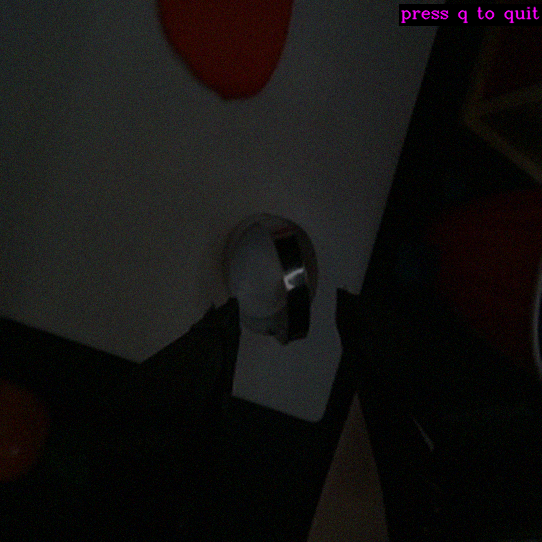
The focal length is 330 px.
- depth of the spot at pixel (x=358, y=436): 10.6 in
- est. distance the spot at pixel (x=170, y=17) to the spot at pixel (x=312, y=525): 11.6 in
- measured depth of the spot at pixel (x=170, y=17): 8.0 in
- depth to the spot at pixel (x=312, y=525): 10.5 in
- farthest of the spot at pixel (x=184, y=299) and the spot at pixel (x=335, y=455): the spot at pixel (x=335, y=455)
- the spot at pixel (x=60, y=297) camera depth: 8.0 in
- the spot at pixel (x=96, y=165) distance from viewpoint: 8.0 in
